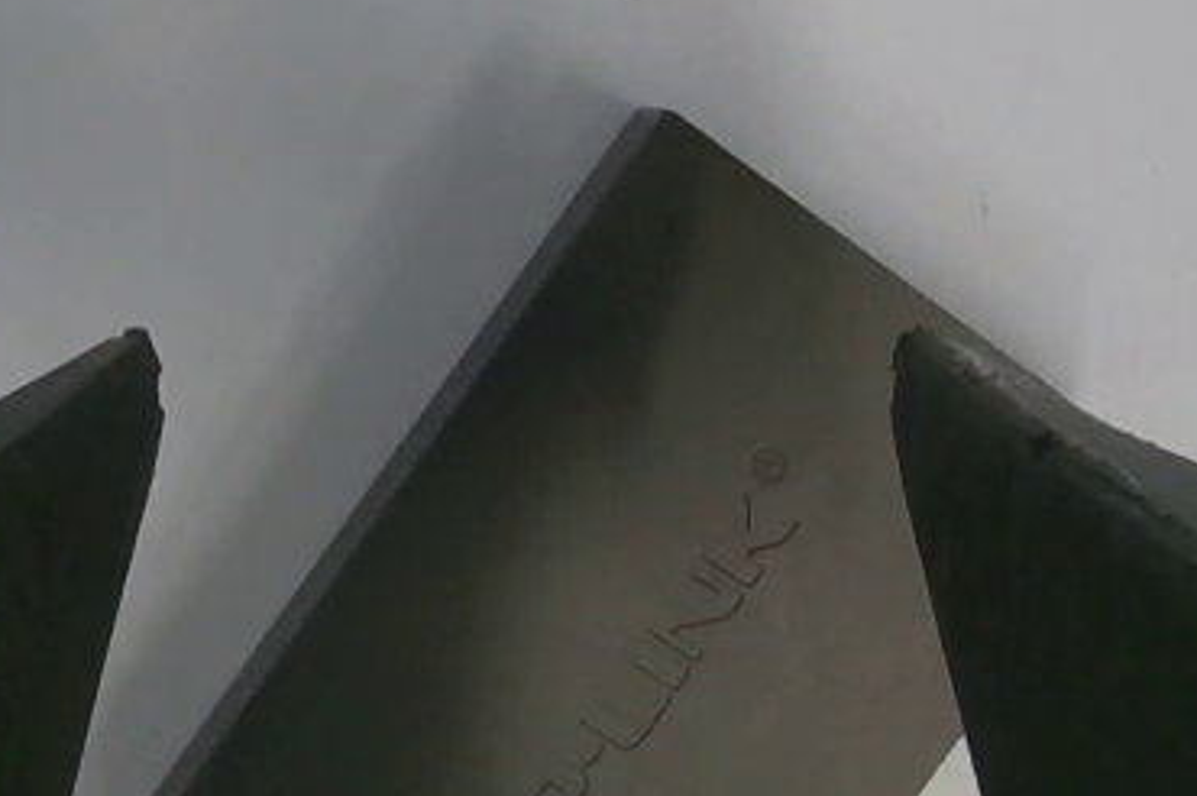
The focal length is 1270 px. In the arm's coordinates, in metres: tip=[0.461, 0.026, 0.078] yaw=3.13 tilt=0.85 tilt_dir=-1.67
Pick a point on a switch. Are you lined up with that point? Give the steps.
Switch: pixel (622, 661)
Where the gripper would land, going straight down: (498, 326)
Error right in the picture ≈ 0.019 m
Error up in the picture ≈ -0.053 m
Picture right, in the arm's axes = (cos(yaw), sin(yaw)) = (cos(3.13), sin(3.13)) = (-1.000, 0.012)
Picture up, in the arm's axes = (-sin(yaw), cos(yaw)) = (-0.012, -1.000)
Move = error right * picture right + error up * picture up = 0.019 * (-1.000, 0.012) + (-0.053) * (-0.012, -1.000) = (-0.018, 0.053) m
Target = tip + move = (0.461, 0.026) + (-0.018, 0.053) = (0.443, 0.079) m
Length of the move = sqrt((-0.018)^2 + 0.053^2) = 0.056 m
Lined up (within 0.02 m)? 0.056 >= 0.02, so no
